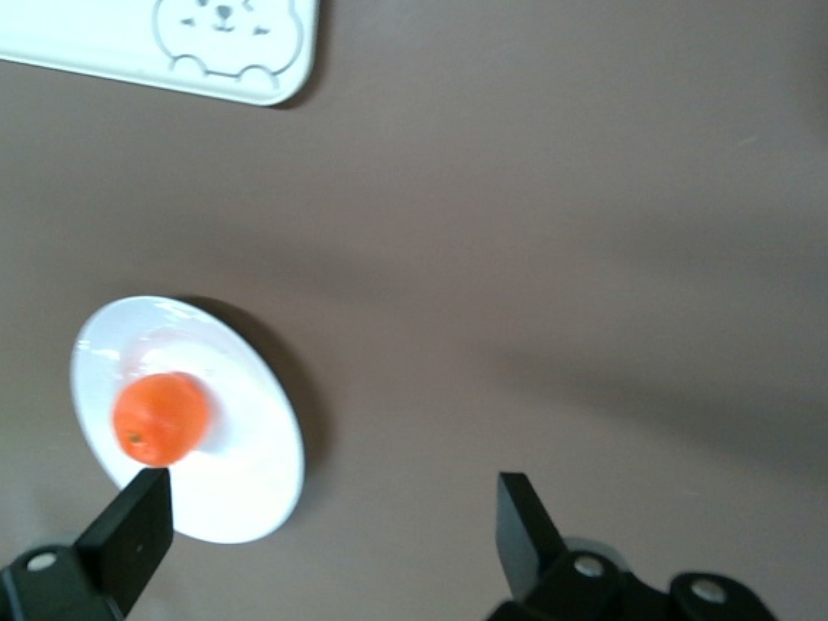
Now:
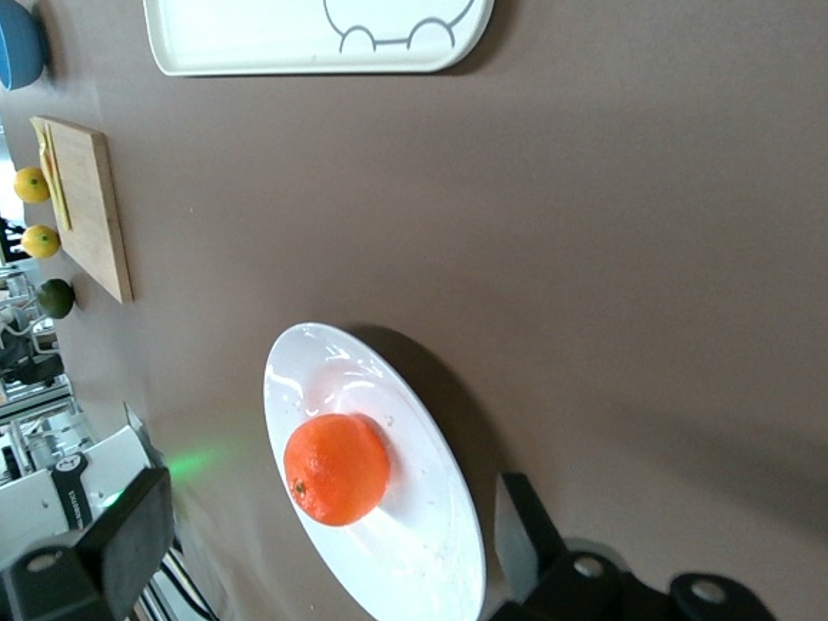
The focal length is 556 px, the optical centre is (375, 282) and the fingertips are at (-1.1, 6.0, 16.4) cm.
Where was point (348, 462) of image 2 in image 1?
[177, 410]
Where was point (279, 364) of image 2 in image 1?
[97, 336]
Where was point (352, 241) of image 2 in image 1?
[175, 226]
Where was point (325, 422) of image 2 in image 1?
[152, 380]
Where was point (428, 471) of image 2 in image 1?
[246, 407]
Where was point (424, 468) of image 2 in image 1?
[245, 407]
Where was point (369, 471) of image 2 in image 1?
[193, 416]
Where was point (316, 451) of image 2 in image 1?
[148, 405]
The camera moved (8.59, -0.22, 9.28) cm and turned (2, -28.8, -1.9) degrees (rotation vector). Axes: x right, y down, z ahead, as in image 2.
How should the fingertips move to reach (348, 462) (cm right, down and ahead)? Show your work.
Match in image 1: (177, 410)
Lens distortion: small
With the camera's turn undone = (177, 410) rotated by (-2, 28.8, 1.9) degrees = (460, 423)
Disparity in x = 460 − 348 = 112 px
Pixels from centre = 460 − 375 = 85 px
Depth = (focal length × move right − pixels from centre × move ahead) ÷ disparity = (556 × 8.59 − 85 × 9.28) ÷ 112 = (4776.04 − 788.8) ÷ 112 = 3987.24 ÷ 112 = 35.6 cm
Right of the camera = (x − centre x) × depth ÷ focal length = (348 − 375) × 35.6 ÷ 556 = -1.7 cm
Down from the camera = (y − centre y) × depth ÷ focal length = (462 − 282) × 35.6 ÷ 556 = 11.5 cm
From the fingertips = (right, down, depth) − fingertips = (-1.7, 11.5, 35.6) − (-1.1, 6.0, 16.4) = (-0.6, 5.5, 19.2) cm
Would the fingertips close on that exact spot? no
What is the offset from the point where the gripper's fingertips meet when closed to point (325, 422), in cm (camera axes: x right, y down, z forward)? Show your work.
Match in image 1: (152, 380)
Lens distortion: small
With the camera's turn undone = (152, 380) rotated by (-2, 28.8, 1.9) degrees = (439, 391)
Disparity in x = 439 − 325 = 114 px
Pixels from centre = 439 − 375 = 64 px
Depth = (focal length × move right − pixels from centre × move ahead) ÷ disparity = (556 × 8.59 − 64 × 9.28) ÷ 114 = (4776.04 − 593.92) ÷ 114 = 4182.12 ÷ 114 = 36.7 cm
Right of the camera = (x − centre x) × depth ÷ focal length = (325 − 375) × 36.7 ÷ 556 = -3.3 cm
Down from the camera = (y − centre y) × depth ÷ focal length = (422 − 282) × 36.7 ÷ 556 = 9.2 cm
From the fingertips = (right, down, depth) − fingertips = (-3.3, 9.2, 36.7) − (-1.1, 6.0, 16.4) = (-2.2, 3.2, 20.3) cm
Would the fingertips close on that exact spot? no
